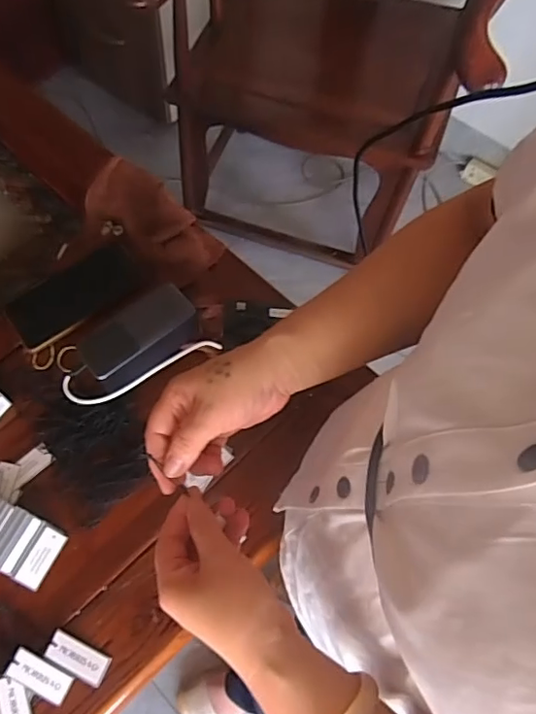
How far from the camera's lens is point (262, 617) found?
12.39 inches

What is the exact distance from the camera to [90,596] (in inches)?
19.56

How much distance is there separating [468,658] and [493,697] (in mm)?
13

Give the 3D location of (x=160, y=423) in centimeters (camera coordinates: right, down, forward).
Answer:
(-8.2, 4.9, 38.3)

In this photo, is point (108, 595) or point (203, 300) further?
point (203, 300)

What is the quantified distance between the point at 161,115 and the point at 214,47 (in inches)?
24.48

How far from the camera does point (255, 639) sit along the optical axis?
0.305 m

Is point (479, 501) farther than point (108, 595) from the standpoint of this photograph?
No

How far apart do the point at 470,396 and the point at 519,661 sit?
0.095m

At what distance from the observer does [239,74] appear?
1.225 m

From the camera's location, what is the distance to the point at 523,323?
228 mm

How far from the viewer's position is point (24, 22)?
146.5cm

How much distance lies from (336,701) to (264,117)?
1135 millimetres

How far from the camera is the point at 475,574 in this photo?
206 millimetres

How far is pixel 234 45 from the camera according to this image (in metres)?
1.248

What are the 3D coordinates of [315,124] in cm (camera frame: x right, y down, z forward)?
(8.3, -49.3, 121.4)

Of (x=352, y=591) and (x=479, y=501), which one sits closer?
(x=479, y=501)

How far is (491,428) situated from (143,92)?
5.924ft

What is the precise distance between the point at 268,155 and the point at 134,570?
1440 mm

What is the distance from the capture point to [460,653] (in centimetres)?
20.6

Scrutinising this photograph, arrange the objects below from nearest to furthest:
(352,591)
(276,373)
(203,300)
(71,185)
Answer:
(352,591) < (276,373) < (203,300) < (71,185)

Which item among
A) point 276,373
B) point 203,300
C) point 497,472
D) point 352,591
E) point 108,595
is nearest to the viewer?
point 497,472

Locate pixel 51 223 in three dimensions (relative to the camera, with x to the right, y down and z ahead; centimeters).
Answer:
(-31.3, -18.7, 73.5)
